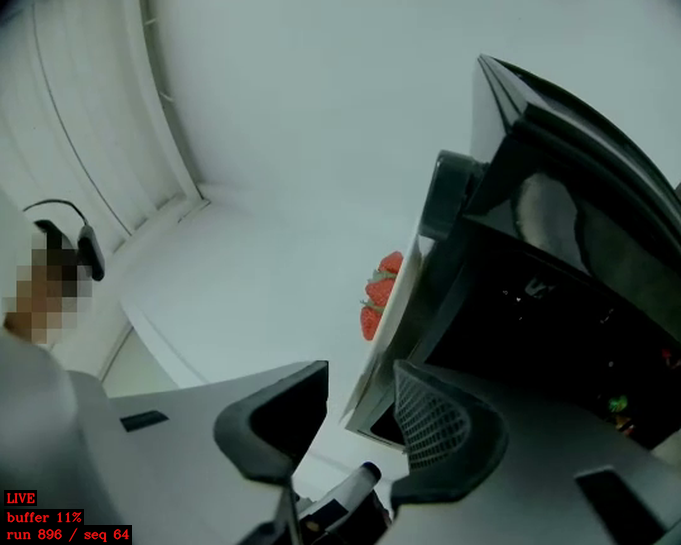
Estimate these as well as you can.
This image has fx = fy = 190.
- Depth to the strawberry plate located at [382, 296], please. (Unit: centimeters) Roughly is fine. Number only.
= 17
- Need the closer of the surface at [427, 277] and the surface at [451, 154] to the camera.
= surface at [451, 154]
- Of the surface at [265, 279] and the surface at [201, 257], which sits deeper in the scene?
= surface at [201, 257]
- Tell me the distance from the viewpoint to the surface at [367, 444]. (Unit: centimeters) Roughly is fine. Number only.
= 53
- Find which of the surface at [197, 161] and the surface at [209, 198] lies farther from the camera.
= surface at [209, 198]
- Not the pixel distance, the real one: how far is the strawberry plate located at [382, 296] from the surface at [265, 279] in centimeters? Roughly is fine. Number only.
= 91
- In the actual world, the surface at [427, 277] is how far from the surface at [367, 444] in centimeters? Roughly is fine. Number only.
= 73
